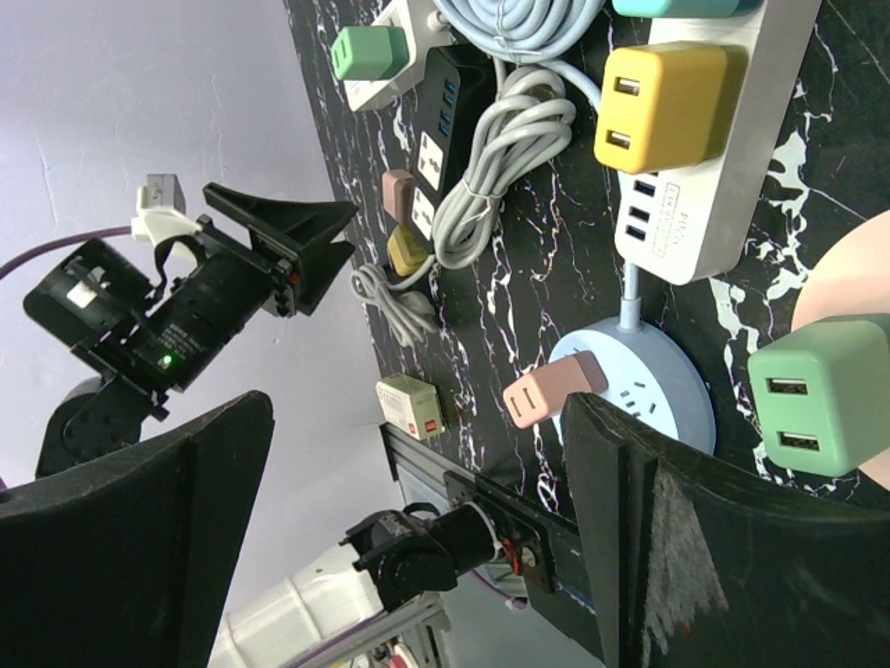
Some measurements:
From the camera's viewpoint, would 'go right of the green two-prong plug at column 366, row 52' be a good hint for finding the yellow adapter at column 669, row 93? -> yes
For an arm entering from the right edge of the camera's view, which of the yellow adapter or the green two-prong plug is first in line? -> the yellow adapter
